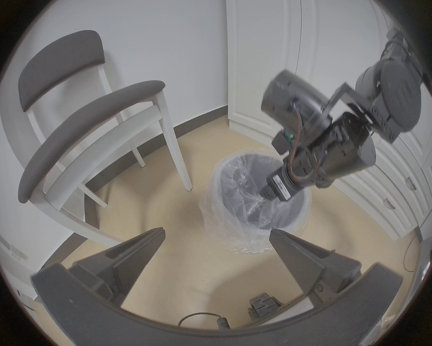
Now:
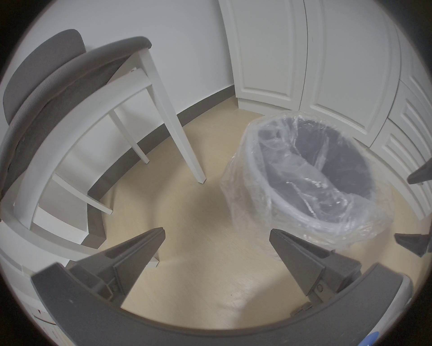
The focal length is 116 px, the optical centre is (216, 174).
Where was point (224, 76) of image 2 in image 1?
[222, 96]
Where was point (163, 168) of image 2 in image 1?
[157, 173]
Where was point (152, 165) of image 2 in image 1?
[148, 169]
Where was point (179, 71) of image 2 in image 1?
[182, 89]
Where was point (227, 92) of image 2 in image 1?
[221, 111]
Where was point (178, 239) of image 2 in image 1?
[165, 233]
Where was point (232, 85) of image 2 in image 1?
[226, 106]
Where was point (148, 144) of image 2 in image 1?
[146, 149]
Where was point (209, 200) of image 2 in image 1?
[193, 204]
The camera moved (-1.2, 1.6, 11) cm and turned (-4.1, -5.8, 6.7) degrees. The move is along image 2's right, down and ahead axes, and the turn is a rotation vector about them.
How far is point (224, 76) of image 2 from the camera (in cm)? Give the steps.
Same point in image 1: (222, 96)
Lens distortion: too large to triangulate
Depth ≈ 76.1 cm
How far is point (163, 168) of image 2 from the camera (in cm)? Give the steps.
Same point in image 1: (157, 173)
Lens distortion: too large to triangulate
Depth ≈ 53.6 cm
